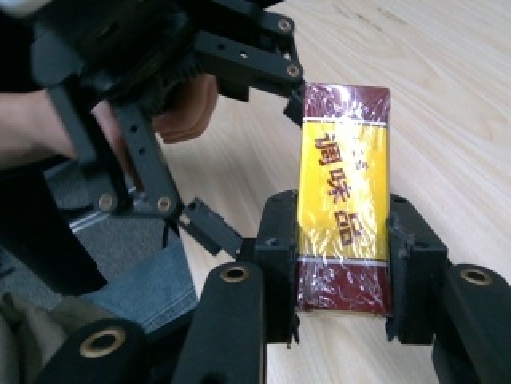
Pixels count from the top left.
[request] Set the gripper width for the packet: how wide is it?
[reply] around 2.4 centimetres
